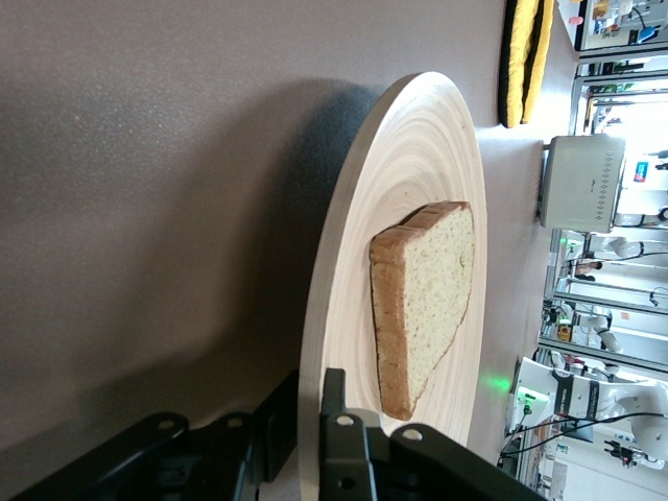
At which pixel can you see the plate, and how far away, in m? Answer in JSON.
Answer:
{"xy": [407, 158], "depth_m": 0.228}

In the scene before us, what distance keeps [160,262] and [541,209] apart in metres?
1.164

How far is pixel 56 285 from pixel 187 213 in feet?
0.153

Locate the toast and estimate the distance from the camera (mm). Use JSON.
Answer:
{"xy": [423, 303], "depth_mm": 245}

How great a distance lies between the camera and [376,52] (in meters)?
0.242

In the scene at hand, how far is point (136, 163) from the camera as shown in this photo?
124 mm

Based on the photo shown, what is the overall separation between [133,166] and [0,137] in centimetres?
3.3

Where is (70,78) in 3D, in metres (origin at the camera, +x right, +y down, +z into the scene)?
(-0.070, -0.046, 0.105)

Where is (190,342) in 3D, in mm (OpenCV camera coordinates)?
(-55, 33, 150)

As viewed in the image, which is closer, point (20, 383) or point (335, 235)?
point (20, 383)

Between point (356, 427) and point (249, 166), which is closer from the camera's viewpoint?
point (356, 427)

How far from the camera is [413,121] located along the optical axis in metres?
0.215

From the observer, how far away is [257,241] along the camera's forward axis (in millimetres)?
174

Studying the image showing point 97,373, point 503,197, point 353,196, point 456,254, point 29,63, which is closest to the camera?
point 29,63

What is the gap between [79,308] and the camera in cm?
11.5

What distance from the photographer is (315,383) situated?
132 millimetres

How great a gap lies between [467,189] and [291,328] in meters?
0.184

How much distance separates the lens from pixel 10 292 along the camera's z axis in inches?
3.96

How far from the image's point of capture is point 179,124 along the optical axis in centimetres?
13.4
